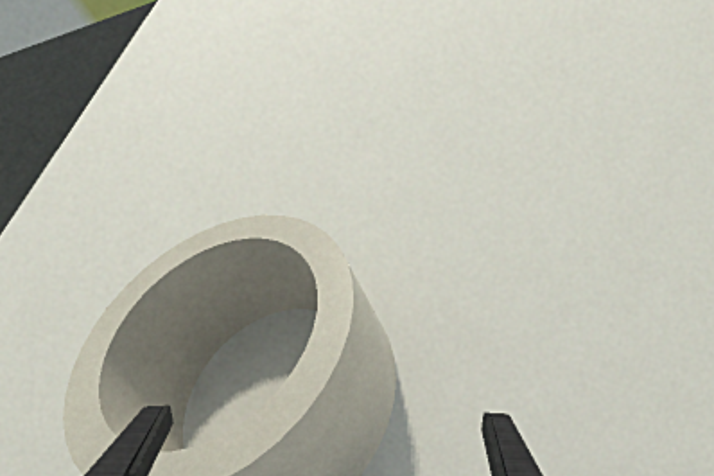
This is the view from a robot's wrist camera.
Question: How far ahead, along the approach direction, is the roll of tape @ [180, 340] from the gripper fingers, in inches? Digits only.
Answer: 3.2

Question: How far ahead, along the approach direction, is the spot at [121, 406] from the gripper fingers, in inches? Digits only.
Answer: 1.8

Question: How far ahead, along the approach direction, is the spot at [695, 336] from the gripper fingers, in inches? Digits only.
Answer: 2.1

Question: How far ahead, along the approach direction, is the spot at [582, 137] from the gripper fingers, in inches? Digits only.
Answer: 6.2

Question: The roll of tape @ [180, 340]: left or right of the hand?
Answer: left

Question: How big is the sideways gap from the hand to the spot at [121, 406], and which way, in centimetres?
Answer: 7.4 left

